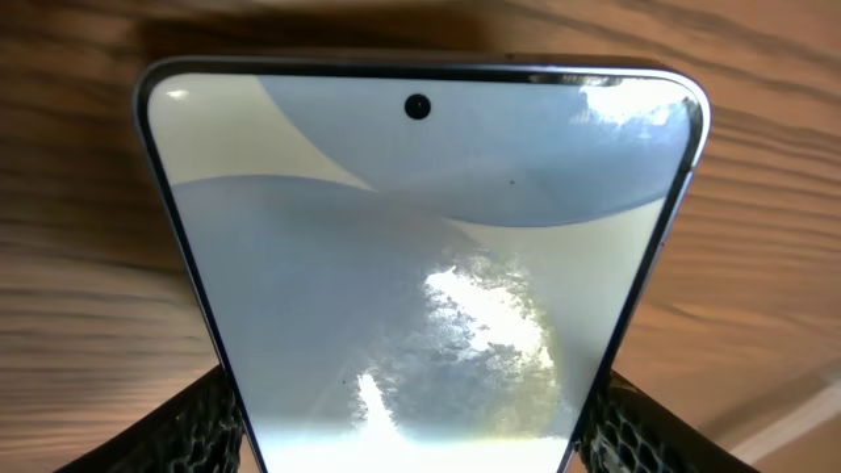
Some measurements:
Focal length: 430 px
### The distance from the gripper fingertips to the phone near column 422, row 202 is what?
5.3 centimetres.

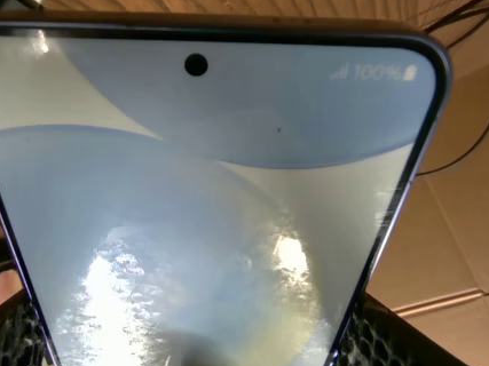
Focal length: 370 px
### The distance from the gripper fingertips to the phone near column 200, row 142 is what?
5.3 centimetres.

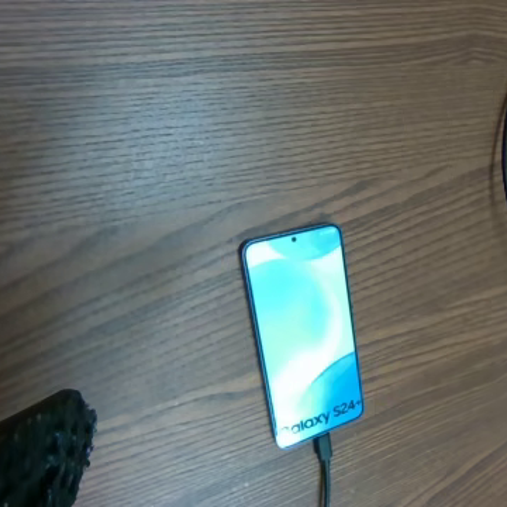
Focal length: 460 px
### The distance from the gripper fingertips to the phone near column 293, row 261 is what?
22.4 centimetres.

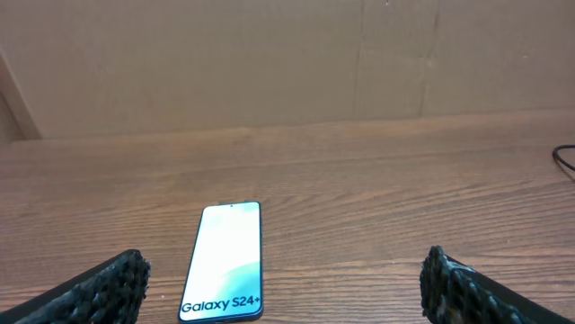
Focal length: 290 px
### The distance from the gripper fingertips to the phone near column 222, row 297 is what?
20.4 centimetres.

